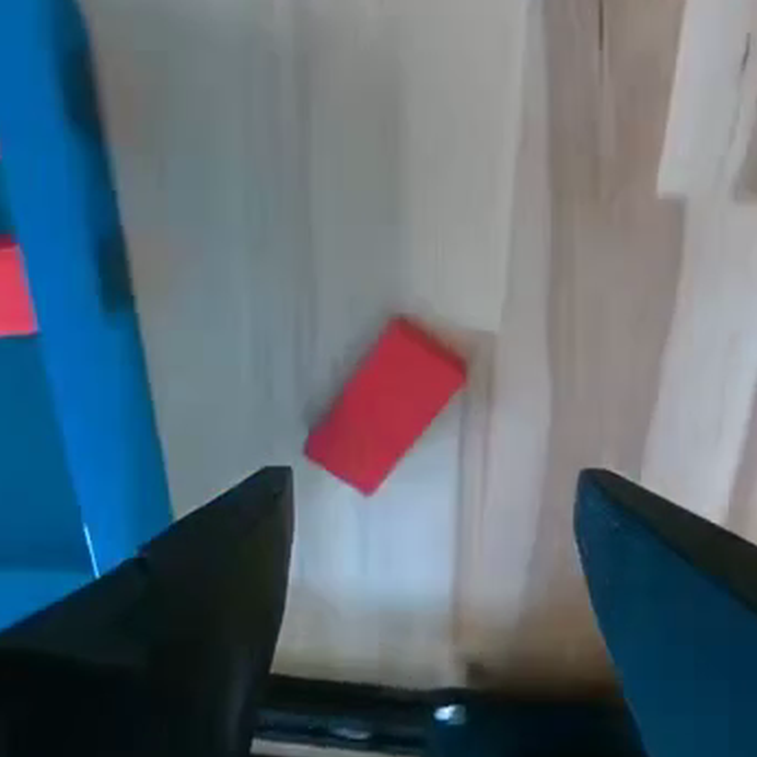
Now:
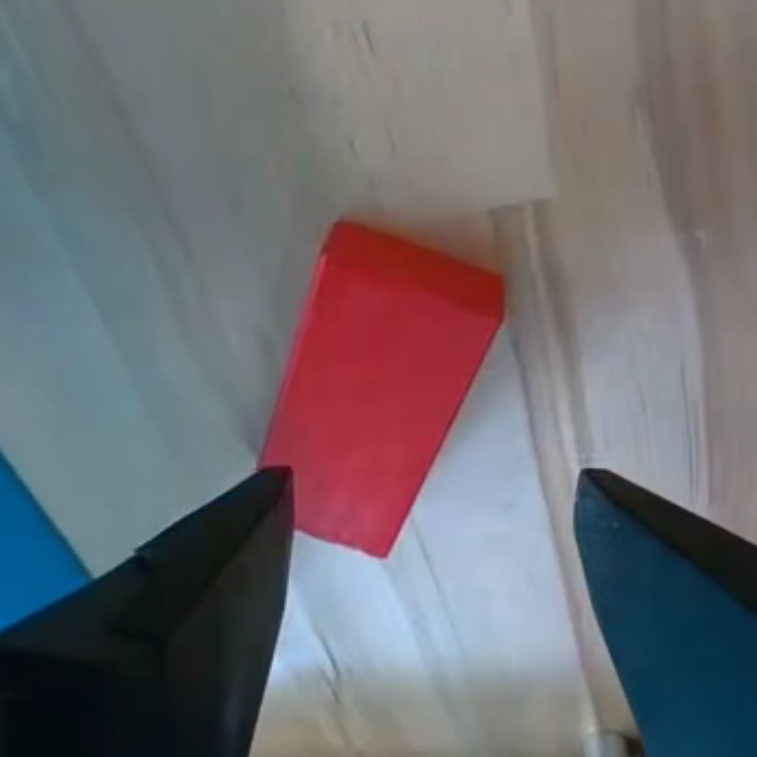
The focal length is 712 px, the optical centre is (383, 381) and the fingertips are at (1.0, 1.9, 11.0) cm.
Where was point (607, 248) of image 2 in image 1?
[517, 363]
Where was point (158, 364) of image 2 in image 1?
[273, 366]
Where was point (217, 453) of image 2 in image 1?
[285, 426]
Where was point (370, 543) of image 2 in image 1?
[363, 487]
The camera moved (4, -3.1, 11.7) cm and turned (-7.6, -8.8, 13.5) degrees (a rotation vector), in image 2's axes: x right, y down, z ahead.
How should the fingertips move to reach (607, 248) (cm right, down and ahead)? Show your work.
In image 1: (517, 363)
Lens distortion: small, but the shift is too small to rely on once the turn is undone
Estimated depth: about 11.6 cm
Right of the camera = (x - centre x) * depth / focal length = (607 - 383) * 11.6 / 712 = 3.6 cm
Down from the camera = (y - centre y) * depth / focal length = (248 - 381) * 11.6 / 712 = -2.2 cm
Offset = (right, down, depth) - fingertips = (3.6, -2.2, 11.6) - (1.0, 1.9, 11.0) = (2.6, -4.1, 0.6) cm
If I closed now, would that point be between the fingertips? no
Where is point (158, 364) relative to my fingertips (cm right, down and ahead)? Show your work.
In image 1: (273, 366)
Lens distortion: small
With the camera's turn undone = (273, 366) rotated by (7.6, 8.8, -13.5) degrees = (370, 286)
Disparity in x = 370 - 158 = 212 px
Pixels from centre = 370 - 383 = -13 px
Depth = (focal length * move right - pixels from centre * move ahead) / disparity = (712 * 4 - (-13) * 11.7) / 212 = (2848 - (-152.1)) / 212 = 3000.1 / 212 = 14.2 cm
Right of the camera = (x - centre x) * depth / focal length = (158 - 383) * 14.2 / 712 = -4.5 cm
Down from the camera = (y - centre y) * depth / focal length = (364 - 381) * 14.2 / 712 = -0.3 cm
Offset = (right, down, depth) - fingertips = (-4.5, -0.3, 14.2) - (1.0, 1.9, 11.0) = (-5.5, -2.2, 3.2) cm
If I closed now, would that point be between the fingertips? no
